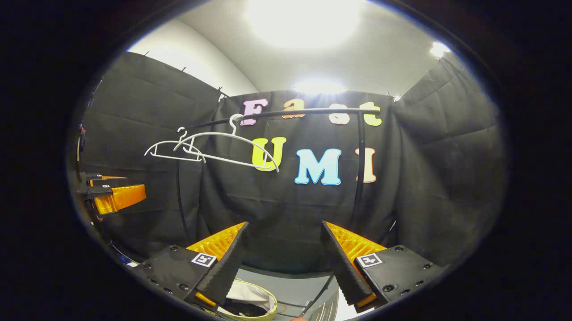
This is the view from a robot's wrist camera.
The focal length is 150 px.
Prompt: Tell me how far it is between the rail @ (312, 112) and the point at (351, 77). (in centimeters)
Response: 266.1cm

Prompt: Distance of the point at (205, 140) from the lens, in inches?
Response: 47.9in

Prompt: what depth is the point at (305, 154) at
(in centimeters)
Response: 107.3cm

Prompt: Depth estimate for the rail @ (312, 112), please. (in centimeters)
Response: 38.0cm

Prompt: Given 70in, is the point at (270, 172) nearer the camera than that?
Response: yes

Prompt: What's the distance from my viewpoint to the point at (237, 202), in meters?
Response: 1.050m

